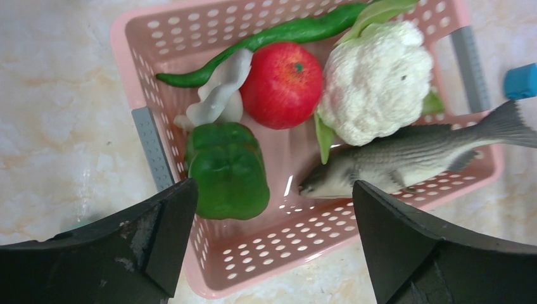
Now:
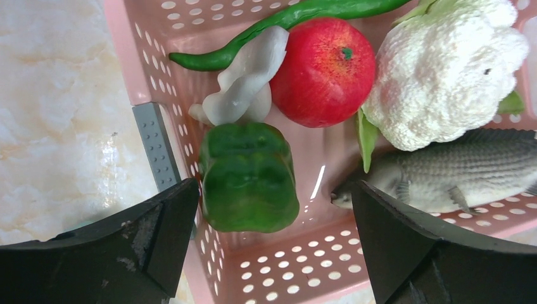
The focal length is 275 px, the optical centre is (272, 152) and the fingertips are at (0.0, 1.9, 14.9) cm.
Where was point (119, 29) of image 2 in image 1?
[121, 52]
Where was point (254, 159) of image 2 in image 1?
[229, 149]
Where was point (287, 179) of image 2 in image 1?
[257, 165]
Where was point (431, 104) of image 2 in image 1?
[367, 104]
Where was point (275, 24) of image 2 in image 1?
[243, 47]
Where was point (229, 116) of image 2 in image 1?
[208, 118]
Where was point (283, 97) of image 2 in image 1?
[252, 104]
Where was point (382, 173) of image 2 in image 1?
[338, 164]
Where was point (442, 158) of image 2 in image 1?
[385, 149]
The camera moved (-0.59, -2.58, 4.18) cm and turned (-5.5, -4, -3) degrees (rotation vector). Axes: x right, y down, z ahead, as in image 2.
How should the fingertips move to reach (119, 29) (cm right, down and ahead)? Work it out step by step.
Same point in image 1: (121, 52)
Lens distortion: small
With the camera's turn undone = (121, 52) rotated by (5.5, 4, 3) degrees = (146, 18)
Parallax in x = 146 − 119 = 27 px
Pixels from centre = 146 − 272 = -126 px
Depth = (focal length × move right − pixels from centre × move ahead) ÷ parallax = (275 × (-0.59) − (-126) × 4.18) ÷ 27 = (-162.25 − (-526.68)) ÷ 27 = 364.43 ÷ 27 = 13.5 cm
Right of the camera ≈ -7.7 cm
Down from the camera ≈ -6.1 cm
From the fingertips = (right, down, depth) − fingertips = (-7.7, -6.1, 13.5) − (0.0, 1.9, 14.9) = (-7.7, -8.0, -1.4) cm
Between the fingers? no
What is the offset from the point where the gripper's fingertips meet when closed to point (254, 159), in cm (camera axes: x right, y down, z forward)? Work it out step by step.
Same point in image 1: (229, 149)
Lens distortion: small
With the camera's turn undone = (229, 149) rotated by (5.5, 4, 3) degrees = (249, 121)
Parallax in y = 121 − 159 = -38 px
Pixels from centre = 121 − 152 = -31 px
Depth = (focal length × move down − pixels from centre × move ahead) ÷ parallax = (275 × (-2.58) − (-31) × 4.18) ÷ (-38) = (-709.5 − (-129.58)) ÷ (-38) = -579.92 ÷ (-38) = 15.3 cm
Right of the camera = (x − centre x) × depth ÷ focal length = (254 − 272) × 15.3 ÷ 275 = -1.0 cm
Down from the camera = (y − centre y) × depth ÷ focal length = (159 − 152) × 15.3 ÷ 275 = 0.4 cm
From the fingertips = (right, down, depth) − fingertips = (-1.0, 0.4, 15.3) − (0.0, 1.9, 14.9) = (-1.0, -1.5, 0.4) cm
Between the fingers? maybe
